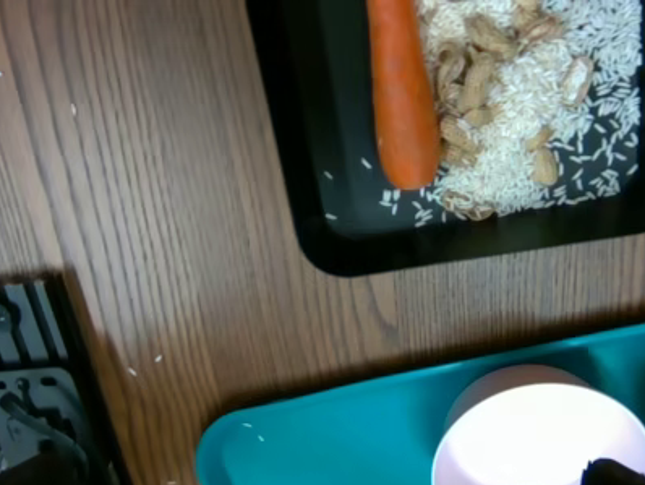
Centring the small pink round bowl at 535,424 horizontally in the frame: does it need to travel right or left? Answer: Left
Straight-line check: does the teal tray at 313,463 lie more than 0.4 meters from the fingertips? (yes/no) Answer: No
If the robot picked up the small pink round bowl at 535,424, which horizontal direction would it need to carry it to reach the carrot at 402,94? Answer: Left
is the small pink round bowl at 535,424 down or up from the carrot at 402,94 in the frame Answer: Down
